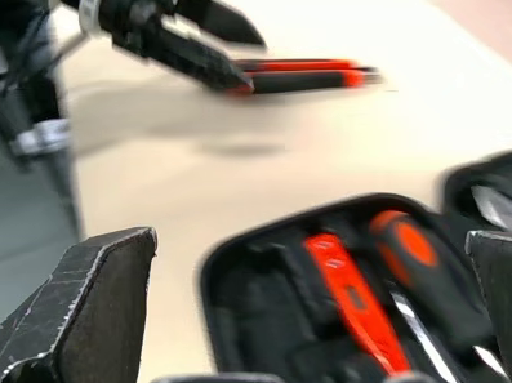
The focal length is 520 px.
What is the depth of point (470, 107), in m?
0.404
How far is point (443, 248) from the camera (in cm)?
27.3
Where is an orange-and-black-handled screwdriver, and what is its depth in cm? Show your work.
Position in the image: (364, 316)
Edge pixels: (340, 315), (374, 295)
Size in pixels = √((374 − 340)² + (315 − 295)²) = 39 px
Actual size ≈ 2.0 cm
Distance = focal length × actual size / size in pixels = 520 × 2.0 / 39 = 26.7 cm
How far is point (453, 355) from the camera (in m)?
0.238
